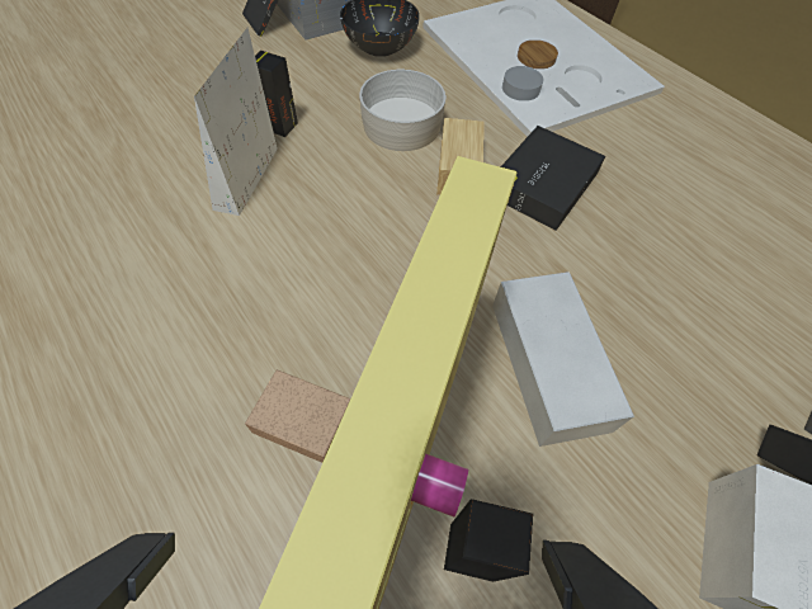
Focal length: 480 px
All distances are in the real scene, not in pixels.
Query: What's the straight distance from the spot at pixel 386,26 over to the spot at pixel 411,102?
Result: 13 cm.
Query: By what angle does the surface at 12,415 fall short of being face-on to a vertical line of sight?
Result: 0 deg.
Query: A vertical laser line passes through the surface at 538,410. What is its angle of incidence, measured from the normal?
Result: 90 deg.
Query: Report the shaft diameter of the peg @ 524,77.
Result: 4 cm.
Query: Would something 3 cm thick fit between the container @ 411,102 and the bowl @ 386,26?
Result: Yes.
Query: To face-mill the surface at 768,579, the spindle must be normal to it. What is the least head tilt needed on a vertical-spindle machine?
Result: 0 deg.
